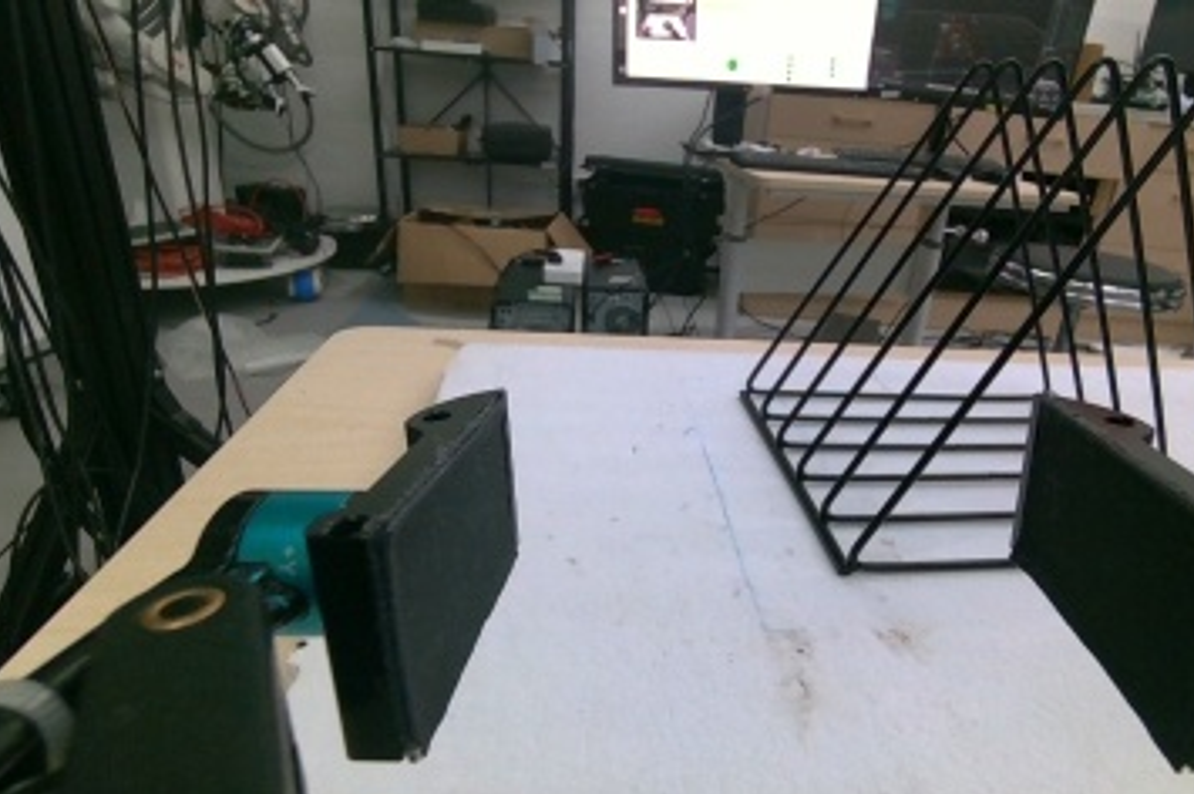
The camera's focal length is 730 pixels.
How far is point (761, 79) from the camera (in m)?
1.69
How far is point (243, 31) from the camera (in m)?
2.36
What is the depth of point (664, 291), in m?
2.98
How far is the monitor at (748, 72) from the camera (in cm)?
174.0
